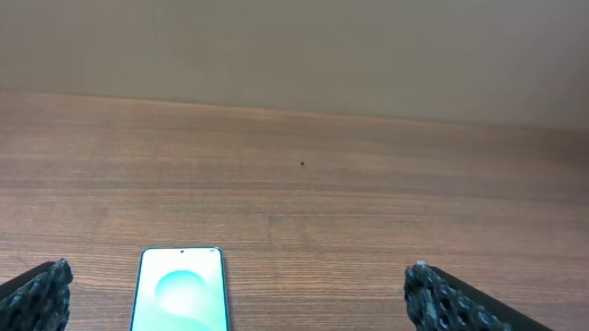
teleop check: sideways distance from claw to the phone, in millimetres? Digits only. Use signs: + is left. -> +46
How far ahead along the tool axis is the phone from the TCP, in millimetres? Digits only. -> 114
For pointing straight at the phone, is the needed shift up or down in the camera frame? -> down
